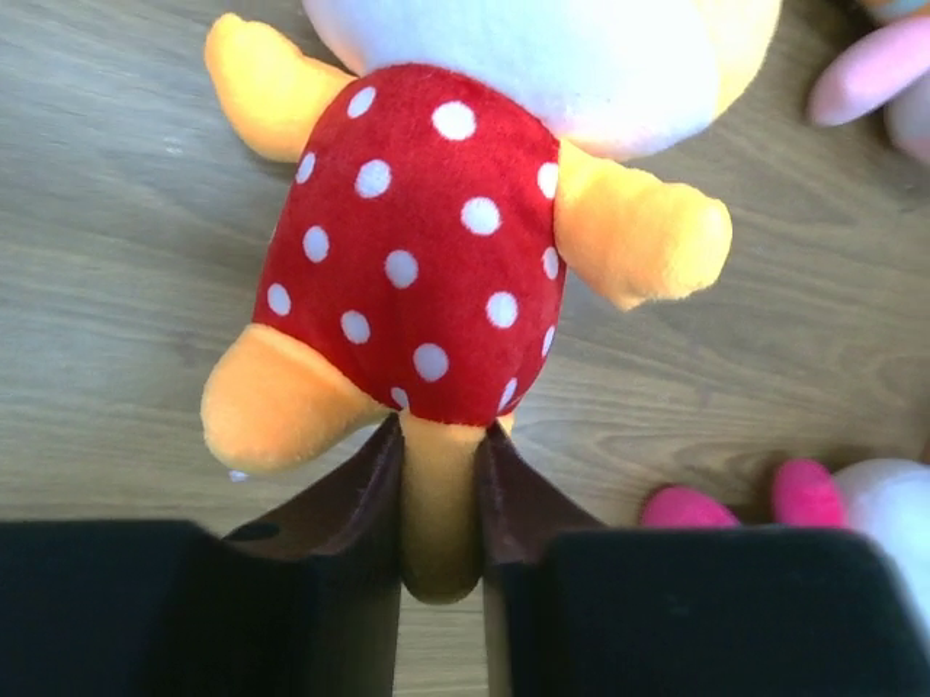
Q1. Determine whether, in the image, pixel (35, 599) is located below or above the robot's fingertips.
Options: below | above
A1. below

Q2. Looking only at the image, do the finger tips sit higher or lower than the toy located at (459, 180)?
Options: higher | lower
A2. lower

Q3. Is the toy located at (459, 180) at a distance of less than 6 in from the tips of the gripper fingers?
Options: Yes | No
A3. Yes

